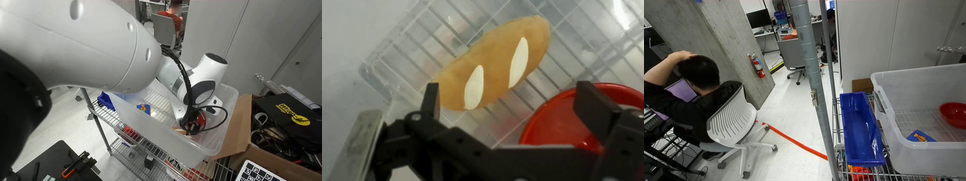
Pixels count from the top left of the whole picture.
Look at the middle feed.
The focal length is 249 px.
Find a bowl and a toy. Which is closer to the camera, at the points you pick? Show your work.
Bowl: pixel (557, 123), depth: about 29.6 cm
Toy: pixel (496, 64), depth: about 24.0 cm
Depths: 24.0 < 29.6
Closer: toy
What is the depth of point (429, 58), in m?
0.299
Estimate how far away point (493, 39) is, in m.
0.241
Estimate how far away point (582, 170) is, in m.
0.084
